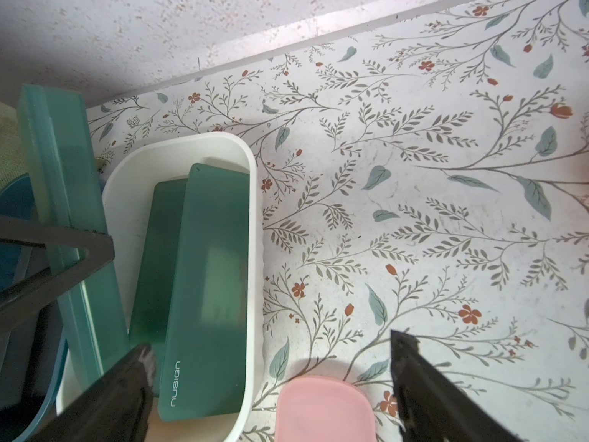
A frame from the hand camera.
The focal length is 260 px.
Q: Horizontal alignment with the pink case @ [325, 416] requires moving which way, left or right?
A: right
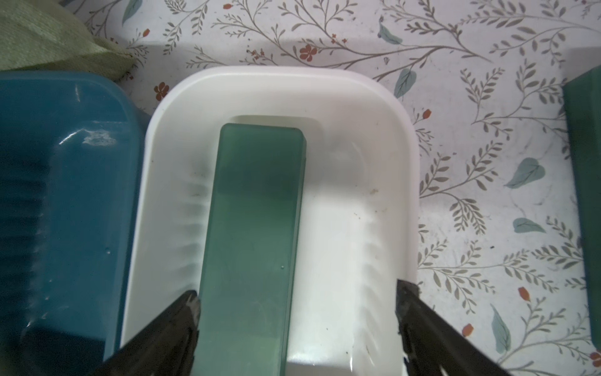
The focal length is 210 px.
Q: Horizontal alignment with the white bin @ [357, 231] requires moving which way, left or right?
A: right
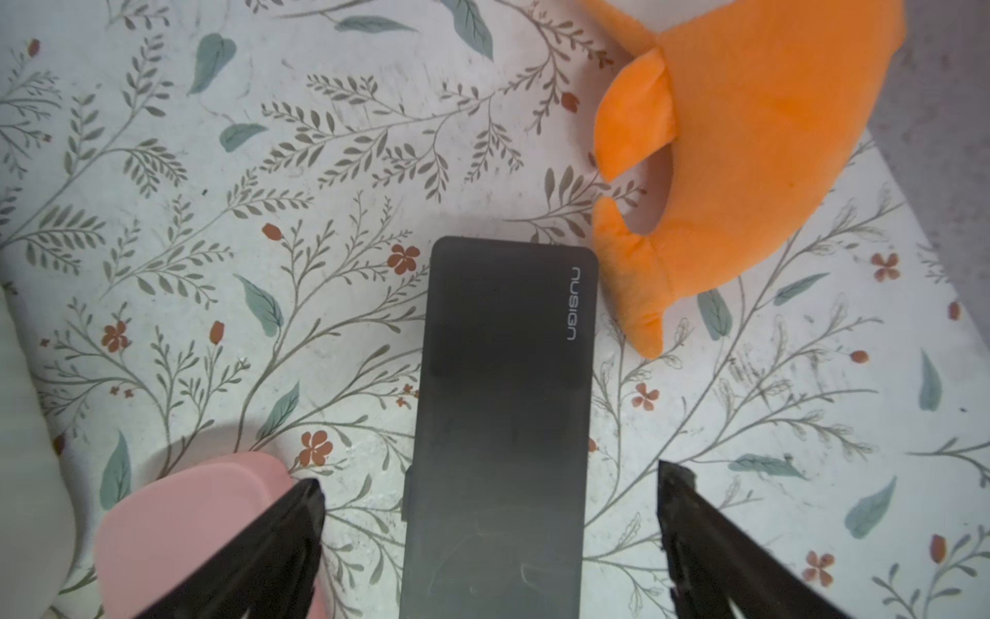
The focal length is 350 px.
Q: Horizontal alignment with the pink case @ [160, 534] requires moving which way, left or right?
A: left
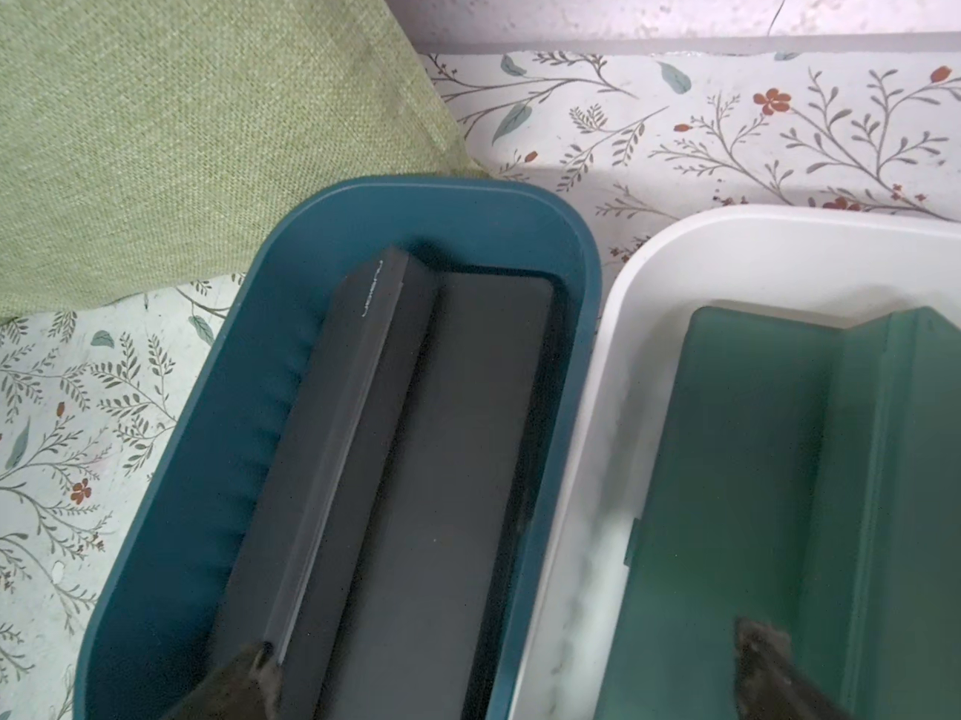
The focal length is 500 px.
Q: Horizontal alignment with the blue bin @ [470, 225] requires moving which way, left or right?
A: left
